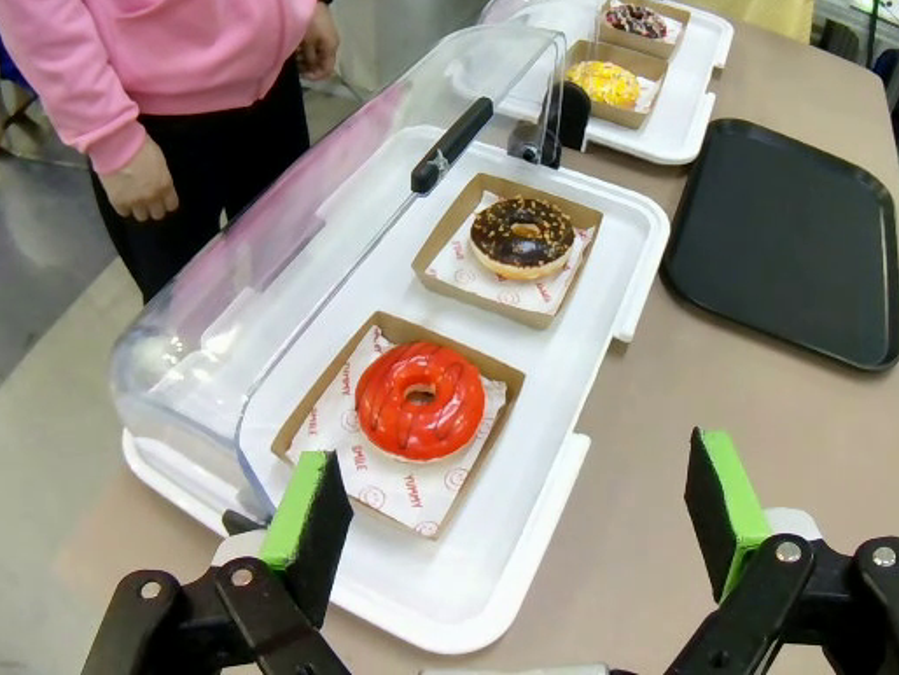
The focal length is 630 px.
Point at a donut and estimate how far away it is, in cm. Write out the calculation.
Position in the image: (418, 396)
Edges: (355, 402), (485, 402)
Size in pixels = 485 - 355 = 130 px
Actual size ≈ 9.3 cm
Distance = focal length · actual size / size in pixels = 630 · 9.3 / 130 = 45.1 cm
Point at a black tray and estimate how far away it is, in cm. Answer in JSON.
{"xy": [784, 247], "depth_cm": 61.6}
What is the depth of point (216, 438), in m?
0.279
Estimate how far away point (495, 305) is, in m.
0.519
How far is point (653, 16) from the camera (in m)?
0.901
